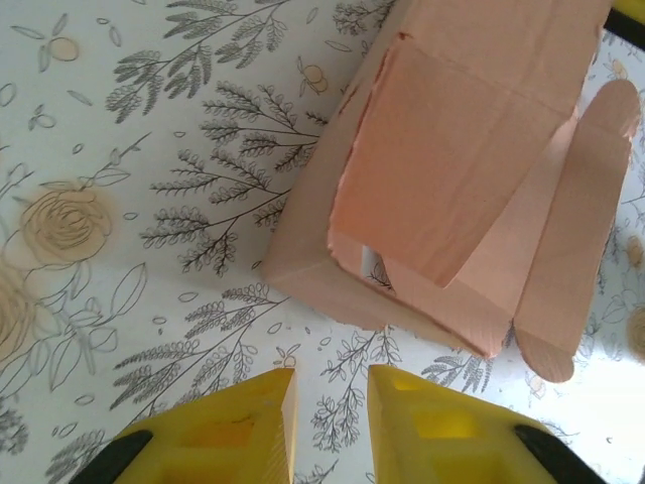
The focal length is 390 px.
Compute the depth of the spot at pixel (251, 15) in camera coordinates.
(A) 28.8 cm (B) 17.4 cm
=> (B)
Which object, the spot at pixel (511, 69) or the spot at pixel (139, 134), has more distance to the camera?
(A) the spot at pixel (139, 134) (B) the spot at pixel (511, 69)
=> (A)
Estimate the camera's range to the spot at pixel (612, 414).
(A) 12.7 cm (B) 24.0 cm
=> (B)
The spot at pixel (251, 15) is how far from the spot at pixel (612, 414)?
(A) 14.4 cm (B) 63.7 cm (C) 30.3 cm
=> (C)
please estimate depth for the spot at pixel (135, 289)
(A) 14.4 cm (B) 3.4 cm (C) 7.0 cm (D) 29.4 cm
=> (A)
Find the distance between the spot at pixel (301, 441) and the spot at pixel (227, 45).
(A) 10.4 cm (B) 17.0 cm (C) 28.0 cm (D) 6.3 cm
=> (B)
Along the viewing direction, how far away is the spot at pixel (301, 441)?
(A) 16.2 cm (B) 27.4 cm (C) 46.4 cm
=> (A)
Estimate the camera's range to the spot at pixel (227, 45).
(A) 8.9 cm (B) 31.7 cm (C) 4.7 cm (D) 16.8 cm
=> (D)
